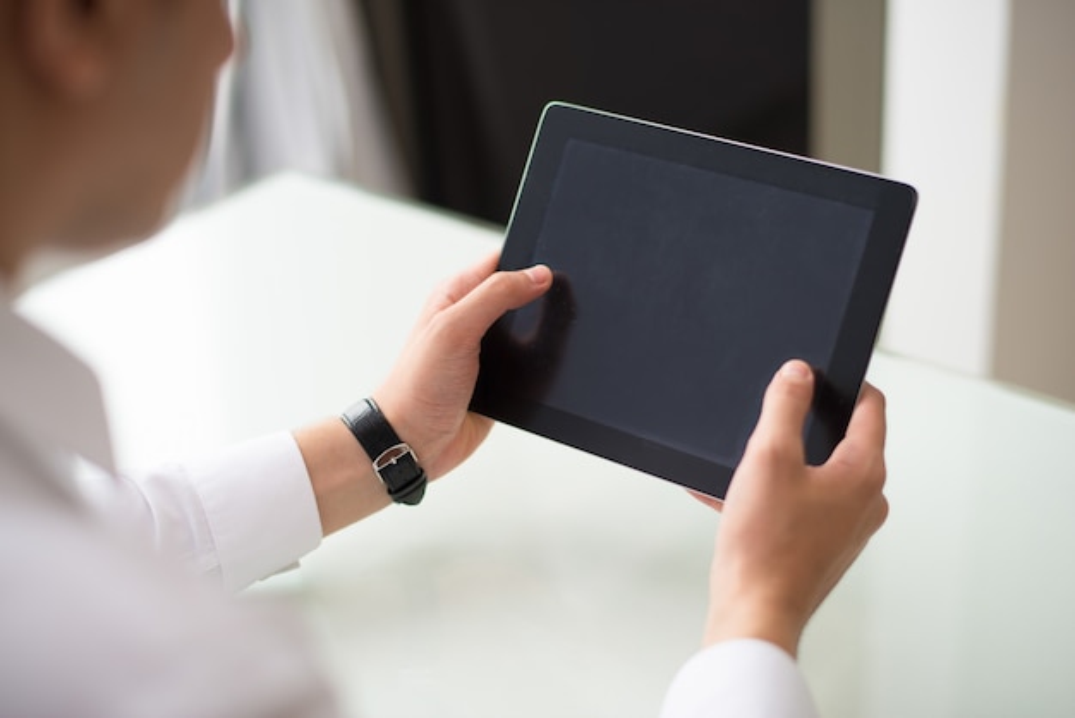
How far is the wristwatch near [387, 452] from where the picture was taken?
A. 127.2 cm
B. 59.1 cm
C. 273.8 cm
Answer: A. 127.2 cm
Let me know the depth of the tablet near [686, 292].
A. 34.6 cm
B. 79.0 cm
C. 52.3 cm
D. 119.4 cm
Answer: D. 119.4 cm
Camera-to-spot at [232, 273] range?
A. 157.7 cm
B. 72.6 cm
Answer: A. 157.7 cm
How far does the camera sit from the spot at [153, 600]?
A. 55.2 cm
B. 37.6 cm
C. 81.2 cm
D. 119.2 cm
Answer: C. 81.2 cm
